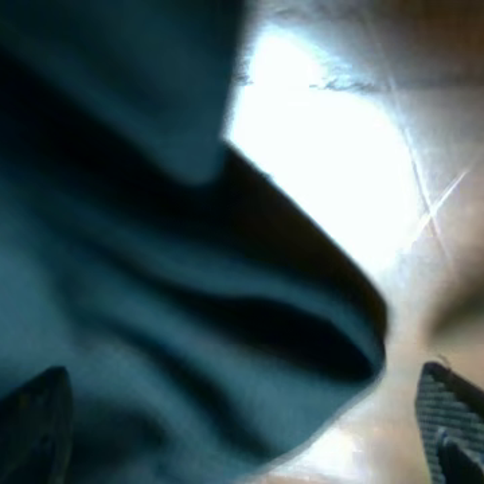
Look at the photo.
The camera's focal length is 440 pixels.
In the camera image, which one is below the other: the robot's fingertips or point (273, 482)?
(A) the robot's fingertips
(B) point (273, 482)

B

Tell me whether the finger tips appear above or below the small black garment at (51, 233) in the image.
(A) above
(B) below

B

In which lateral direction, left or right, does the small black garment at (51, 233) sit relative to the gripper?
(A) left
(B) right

A

